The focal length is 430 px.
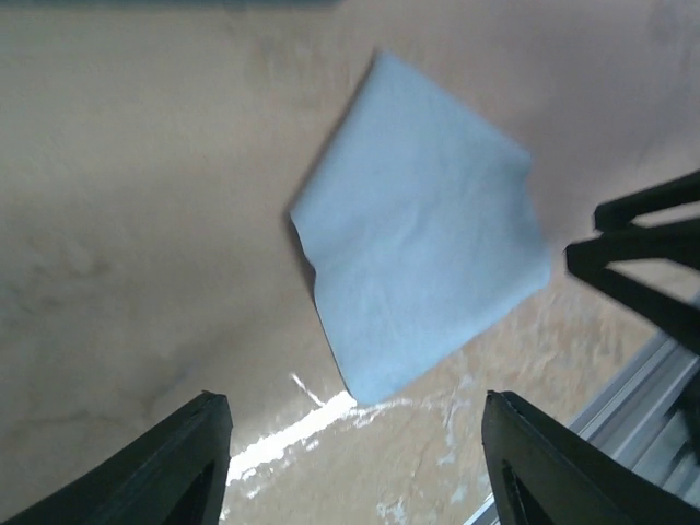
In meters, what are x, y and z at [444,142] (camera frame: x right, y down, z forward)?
(0.044, -0.057, 0.200)

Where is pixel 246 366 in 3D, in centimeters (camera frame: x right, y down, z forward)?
(-3.5, 3.4, 14.2)

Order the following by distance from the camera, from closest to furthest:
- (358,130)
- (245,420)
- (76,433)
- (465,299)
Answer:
(76,433), (245,420), (358,130), (465,299)

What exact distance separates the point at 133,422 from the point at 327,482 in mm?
70

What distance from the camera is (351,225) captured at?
0.554ft

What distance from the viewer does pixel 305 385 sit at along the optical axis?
152mm

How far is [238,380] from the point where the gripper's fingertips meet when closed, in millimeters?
59

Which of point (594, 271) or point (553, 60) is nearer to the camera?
point (594, 271)

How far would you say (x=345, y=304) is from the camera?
16.3 centimetres

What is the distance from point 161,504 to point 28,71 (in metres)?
0.120

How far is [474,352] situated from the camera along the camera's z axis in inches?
7.76

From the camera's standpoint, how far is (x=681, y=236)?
0.144 meters

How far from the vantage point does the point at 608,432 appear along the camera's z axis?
25.0cm

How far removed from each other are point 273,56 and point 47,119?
7.8cm

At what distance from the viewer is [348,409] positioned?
0.526ft

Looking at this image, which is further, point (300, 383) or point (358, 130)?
point (358, 130)

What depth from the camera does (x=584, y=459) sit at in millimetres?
62

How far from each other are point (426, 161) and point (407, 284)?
0.057m

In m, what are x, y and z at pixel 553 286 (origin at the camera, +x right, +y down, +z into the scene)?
(0.111, 0.012, 0.234)

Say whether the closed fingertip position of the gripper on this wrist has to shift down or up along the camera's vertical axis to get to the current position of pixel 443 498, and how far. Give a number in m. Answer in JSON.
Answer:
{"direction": "down", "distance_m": 0.066}

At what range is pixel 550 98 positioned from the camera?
25.0 cm

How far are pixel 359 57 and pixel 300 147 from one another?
52 millimetres

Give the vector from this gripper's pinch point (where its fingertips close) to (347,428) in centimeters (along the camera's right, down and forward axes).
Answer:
(-0.3, 2.8, 6.4)

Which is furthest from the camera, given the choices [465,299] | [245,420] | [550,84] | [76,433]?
[550,84]

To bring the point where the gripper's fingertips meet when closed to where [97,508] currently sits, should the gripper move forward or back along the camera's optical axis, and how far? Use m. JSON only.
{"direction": "back", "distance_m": 0.042}
